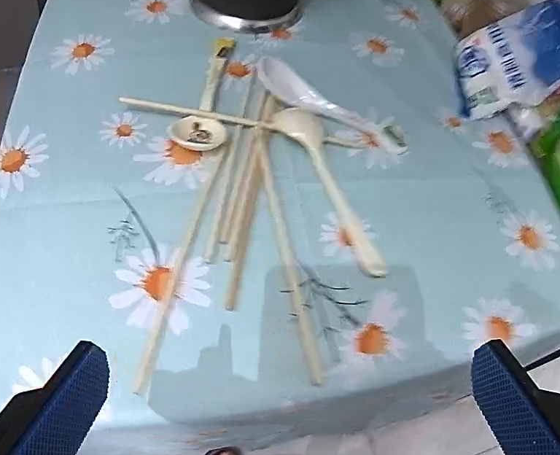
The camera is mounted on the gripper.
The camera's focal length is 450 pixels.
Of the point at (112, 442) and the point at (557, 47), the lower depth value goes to the point at (112, 442).
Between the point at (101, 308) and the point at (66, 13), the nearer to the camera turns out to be the point at (101, 308).
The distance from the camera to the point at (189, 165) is 32.2 cm.
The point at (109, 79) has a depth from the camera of 35.5 cm.
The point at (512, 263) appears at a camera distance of 32.3 cm.
